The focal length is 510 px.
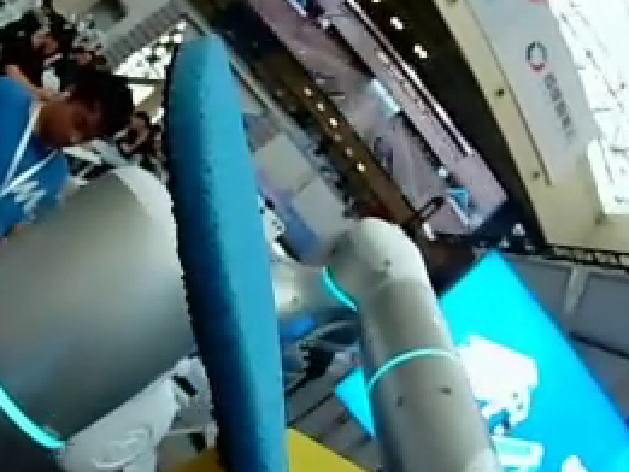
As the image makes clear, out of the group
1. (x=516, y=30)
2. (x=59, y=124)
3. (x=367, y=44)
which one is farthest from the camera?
(x=367, y=44)

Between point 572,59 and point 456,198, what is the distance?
2536 millimetres

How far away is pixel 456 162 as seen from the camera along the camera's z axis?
650.5 cm

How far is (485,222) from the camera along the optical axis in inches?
255.01

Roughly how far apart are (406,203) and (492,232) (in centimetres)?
121.9

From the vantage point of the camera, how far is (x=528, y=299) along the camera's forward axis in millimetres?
1468

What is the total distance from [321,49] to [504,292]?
5619 mm

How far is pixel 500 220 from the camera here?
21.074 ft

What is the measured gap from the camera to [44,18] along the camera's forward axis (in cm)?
566.8

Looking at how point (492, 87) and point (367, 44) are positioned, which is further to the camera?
point (367, 44)

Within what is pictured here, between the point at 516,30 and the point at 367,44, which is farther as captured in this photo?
the point at 367,44

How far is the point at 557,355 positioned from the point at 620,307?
7.061 ft

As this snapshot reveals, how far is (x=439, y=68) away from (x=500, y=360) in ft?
18.81

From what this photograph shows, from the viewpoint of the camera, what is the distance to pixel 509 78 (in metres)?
5.88

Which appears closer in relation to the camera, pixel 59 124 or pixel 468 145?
pixel 59 124

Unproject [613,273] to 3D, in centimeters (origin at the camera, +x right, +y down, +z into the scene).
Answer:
(225.6, 27.6, 336.1)

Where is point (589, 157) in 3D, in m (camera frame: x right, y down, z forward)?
(3.790, -1.061, 6.230)

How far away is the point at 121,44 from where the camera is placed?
616.1 cm

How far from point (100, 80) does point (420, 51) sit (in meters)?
5.90

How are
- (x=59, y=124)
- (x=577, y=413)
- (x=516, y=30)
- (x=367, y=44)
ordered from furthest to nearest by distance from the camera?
1. (x=367, y=44)
2. (x=516, y=30)
3. (x=577, y=413)
4. (x=59, y=124)

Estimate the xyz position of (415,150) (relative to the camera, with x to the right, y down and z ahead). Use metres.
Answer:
(1.330, -1.111, 6.520)

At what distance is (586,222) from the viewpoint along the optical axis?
19.785ft

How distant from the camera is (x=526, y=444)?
137.6 centimetres
